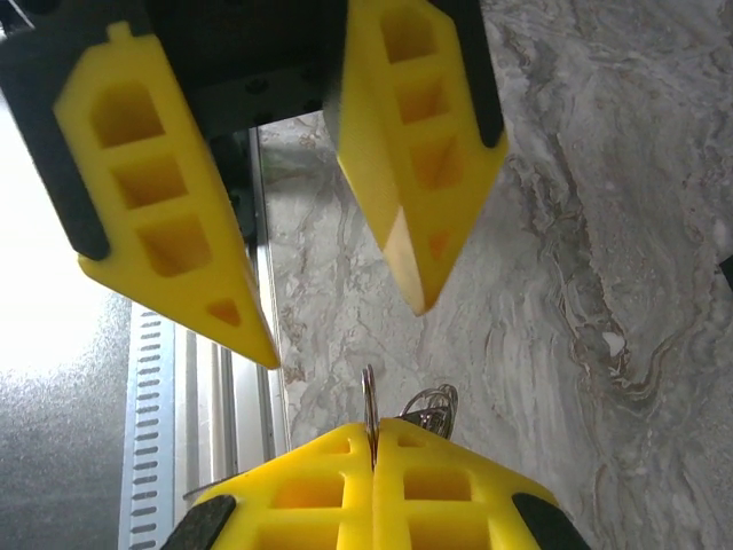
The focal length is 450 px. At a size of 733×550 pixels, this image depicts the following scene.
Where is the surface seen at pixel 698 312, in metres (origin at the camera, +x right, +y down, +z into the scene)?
(0.303, 0.034, 0.407)

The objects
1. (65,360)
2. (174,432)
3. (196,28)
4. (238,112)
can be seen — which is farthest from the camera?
(65,360)

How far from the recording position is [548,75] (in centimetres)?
55.5

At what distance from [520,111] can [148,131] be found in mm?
521

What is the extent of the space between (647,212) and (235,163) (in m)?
0.42

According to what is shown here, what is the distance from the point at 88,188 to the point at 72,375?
0.38m

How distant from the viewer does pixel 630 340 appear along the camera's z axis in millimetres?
394

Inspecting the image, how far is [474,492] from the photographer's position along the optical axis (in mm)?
66

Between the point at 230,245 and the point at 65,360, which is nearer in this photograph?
the point at 230,245

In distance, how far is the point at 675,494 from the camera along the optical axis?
337 millimetres

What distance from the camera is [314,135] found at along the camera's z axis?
1.665ft

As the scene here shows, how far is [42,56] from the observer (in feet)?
0.24

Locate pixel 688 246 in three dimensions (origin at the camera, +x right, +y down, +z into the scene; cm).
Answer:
(31.8, -2.8, 43.9)

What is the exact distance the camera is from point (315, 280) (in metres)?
0.42

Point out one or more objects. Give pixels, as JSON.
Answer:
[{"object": "keyring", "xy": [369, 399]}]

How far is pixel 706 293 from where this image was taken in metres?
0.41

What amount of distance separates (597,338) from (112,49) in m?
0.41

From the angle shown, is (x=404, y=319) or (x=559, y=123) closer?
(x=404, y=319)
